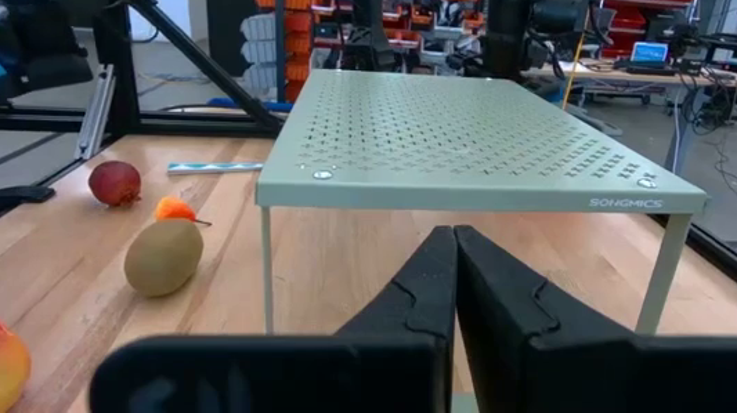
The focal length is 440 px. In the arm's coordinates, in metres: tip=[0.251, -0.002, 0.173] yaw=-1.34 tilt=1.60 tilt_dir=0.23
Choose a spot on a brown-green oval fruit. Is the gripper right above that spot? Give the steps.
Brown-green oval fruit: at (163, 254)
Where the gripper would land: below the image
Error right in the image ≈ -0.191 m
Error up in the image ≈ 0.204 m
Image right, in the arm's axes = (cos(yaw), sin(yaw)) = (cos(-1.34), sin(-1.34)) = (0.229, -0.973)
Image up, in the arm's axes = (-sin(yaw), cos(yaw)) = (0.973, 0.229)
Move = error right × image right + error up × image up = -0.191 × (0.229, -0.973) + 0.204 × (0.973, 0.229) = (0.155, 0.233) m
Target = tip + move = (0.251, -0.002) + (0.155, 0.233) = (0.406, 0.231) m
Length of the move = √(0.155² + 0.233²) = 0.280 m
Lined up (within 0.02 m)? 0.280 ≥ 0.02, so no
